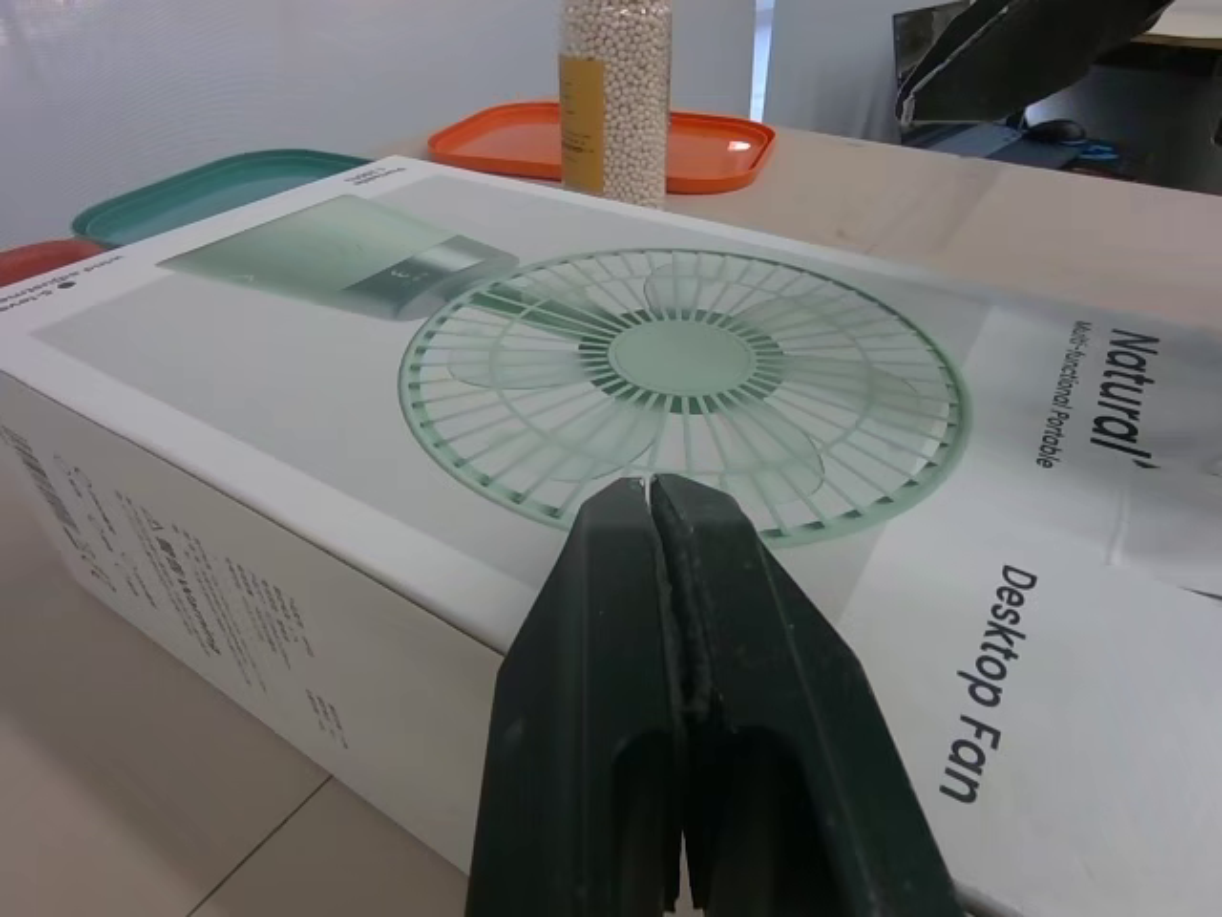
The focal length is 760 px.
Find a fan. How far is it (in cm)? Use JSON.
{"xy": [753, 377], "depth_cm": 14.6}
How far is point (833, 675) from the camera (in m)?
0.065
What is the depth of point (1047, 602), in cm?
10.2
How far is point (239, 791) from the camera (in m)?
0.172
